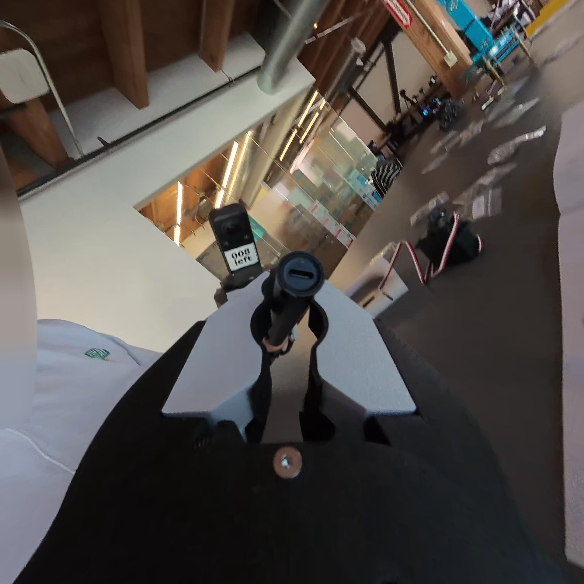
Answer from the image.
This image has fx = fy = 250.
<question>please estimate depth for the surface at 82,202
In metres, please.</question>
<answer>about 2.122 m</answer>
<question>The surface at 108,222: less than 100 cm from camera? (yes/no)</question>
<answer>no</answer>
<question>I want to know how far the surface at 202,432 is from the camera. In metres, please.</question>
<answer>about 0.061 m</answer>
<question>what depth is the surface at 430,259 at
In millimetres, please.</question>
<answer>about 259 mm</answer>
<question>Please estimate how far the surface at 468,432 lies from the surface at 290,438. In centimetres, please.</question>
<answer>about 23.4 cm</answer>
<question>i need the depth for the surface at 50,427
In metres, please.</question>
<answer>about 0.224 m</answer>
